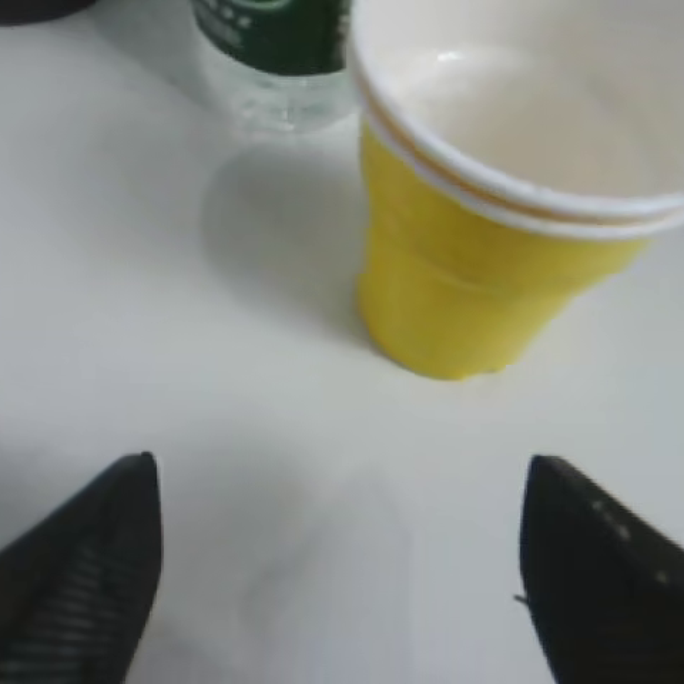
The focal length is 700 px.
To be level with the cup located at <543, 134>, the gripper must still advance 0.049 m.
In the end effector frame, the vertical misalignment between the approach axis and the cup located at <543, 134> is 0.059 m up.
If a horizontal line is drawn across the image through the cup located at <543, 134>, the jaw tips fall below it.
